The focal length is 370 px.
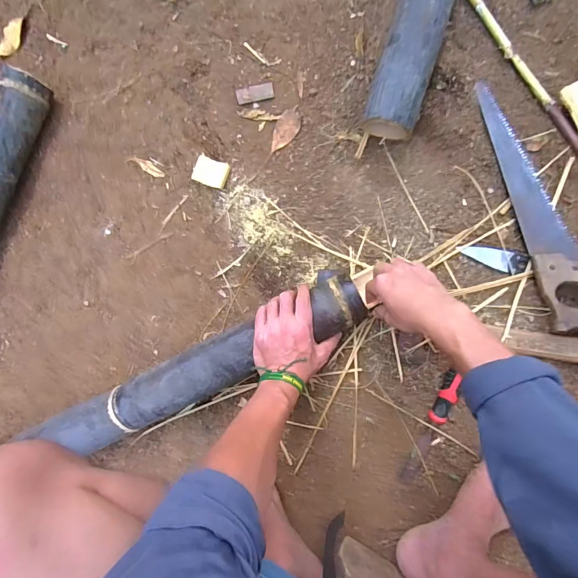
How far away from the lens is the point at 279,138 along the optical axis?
25.95 inches

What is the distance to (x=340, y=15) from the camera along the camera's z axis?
64.8cm

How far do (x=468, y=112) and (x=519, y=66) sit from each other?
0.09 metres

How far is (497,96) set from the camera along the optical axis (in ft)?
1.93

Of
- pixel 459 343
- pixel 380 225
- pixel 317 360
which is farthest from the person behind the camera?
pixel 380 225

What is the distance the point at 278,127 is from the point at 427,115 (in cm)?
25.3

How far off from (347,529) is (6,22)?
3.640 feet

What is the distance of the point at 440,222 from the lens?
1.942 feet

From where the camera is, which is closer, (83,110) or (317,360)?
(317,360)

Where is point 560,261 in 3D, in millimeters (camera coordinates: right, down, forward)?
(378, -38, 517)

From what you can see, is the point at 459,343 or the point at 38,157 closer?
the point at 459,343

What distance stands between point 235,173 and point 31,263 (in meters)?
0.42

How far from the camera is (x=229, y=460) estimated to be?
34.6cm

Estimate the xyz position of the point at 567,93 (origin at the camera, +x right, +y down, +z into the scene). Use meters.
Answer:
(0.404, -0.284, 0.540)

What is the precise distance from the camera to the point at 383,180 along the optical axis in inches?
24.24

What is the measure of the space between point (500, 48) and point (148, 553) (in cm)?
78.6

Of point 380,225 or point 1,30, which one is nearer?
point 380,225

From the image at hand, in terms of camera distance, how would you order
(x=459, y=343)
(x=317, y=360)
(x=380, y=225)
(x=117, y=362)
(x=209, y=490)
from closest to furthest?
1. (x=209, y=490)
2. (x=459, y=343)
3. (x=317, y=360)
4. (x=380, y=225)
5. (x=117, y=362)

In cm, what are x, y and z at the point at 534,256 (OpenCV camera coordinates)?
(35.3, -4.7, 53.4)

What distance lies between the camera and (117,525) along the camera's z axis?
305 millimetres

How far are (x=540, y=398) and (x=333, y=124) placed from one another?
1.680 ft

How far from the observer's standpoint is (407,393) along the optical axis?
58.8 centimetres

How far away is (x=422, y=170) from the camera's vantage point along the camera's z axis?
0.61 metres
